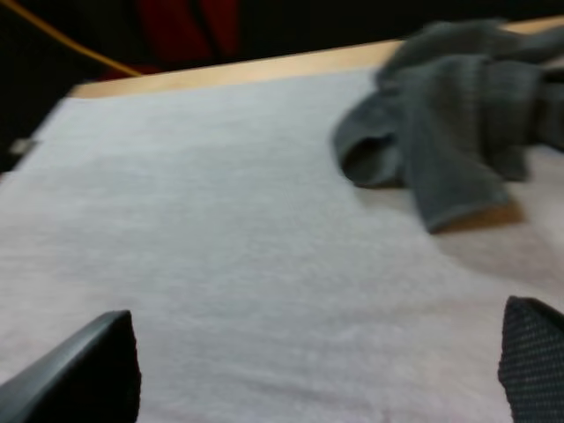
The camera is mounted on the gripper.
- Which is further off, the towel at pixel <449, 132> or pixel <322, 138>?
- Pixel <322, 138>
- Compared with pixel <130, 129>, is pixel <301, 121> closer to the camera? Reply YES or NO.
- YES
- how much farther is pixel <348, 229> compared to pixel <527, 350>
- About 43.6 centimetres
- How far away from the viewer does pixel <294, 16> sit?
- About 125.6 centimetres
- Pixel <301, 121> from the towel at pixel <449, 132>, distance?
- About 24.4 centimetres
